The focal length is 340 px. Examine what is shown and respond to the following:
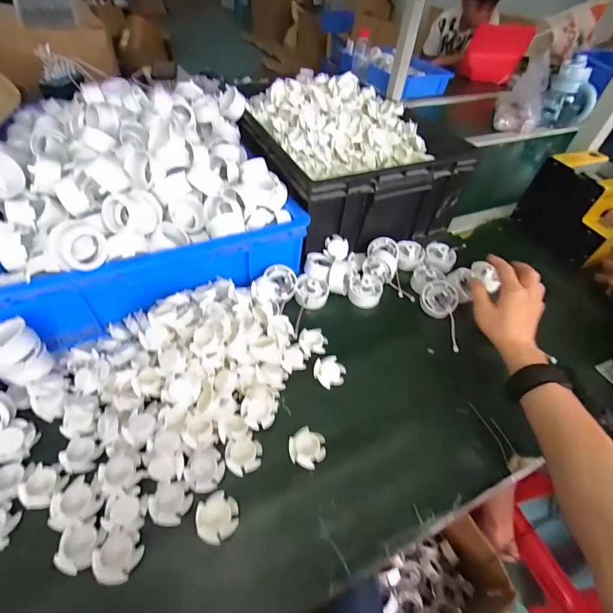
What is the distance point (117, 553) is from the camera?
31.6cm

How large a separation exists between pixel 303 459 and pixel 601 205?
2.204 ft

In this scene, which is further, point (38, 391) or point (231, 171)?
point (231, 171)

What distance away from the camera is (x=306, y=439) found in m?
0.394

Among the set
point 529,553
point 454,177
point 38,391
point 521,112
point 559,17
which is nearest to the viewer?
point 38,391

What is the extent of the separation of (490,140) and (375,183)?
85.4 centimetres

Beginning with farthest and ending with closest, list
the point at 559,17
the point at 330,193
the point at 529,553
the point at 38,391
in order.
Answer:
the point at 559,17
the point at 529,553
the point at 330,193
the point at 38,391

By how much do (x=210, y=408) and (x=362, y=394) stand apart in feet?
0.838

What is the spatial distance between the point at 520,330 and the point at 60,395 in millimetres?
554

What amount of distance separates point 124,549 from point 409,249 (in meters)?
0.572

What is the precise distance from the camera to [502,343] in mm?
411

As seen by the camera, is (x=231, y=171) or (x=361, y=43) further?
(x=361, y=43)

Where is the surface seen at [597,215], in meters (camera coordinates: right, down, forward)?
(0.525, -0.165, 0.612)

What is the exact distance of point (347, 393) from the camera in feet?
1.792

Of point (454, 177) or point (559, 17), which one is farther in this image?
point (559, 17)

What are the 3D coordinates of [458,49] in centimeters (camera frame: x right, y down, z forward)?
(74.5, -125.9, 165.9)

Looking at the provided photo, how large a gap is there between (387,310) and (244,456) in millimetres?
316

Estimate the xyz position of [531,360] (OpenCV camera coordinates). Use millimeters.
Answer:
(259, 62, 390)

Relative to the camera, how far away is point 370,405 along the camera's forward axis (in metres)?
0.534

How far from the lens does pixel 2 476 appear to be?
13.80 inches

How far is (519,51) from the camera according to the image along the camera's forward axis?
1.405 meters

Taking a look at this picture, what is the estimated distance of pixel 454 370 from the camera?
0.503m

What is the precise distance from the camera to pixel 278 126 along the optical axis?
62.2 cm
